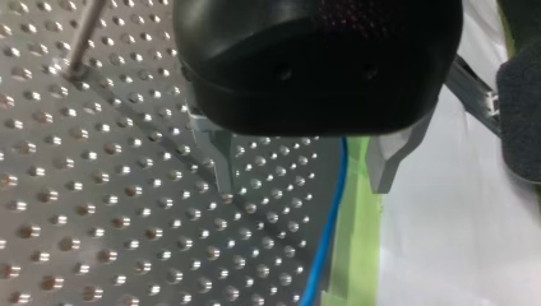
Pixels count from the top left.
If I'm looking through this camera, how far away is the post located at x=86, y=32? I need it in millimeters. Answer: Approximately 206 mm.
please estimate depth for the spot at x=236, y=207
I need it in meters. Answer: Depth: 0.270 m.
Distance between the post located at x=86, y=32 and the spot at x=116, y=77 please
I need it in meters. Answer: Best guess: 0.046 m.
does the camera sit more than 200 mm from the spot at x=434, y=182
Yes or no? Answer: yes
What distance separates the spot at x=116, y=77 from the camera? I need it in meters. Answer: Maybe 0.250 m.
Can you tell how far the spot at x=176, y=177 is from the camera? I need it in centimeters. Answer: 25.1 cm.
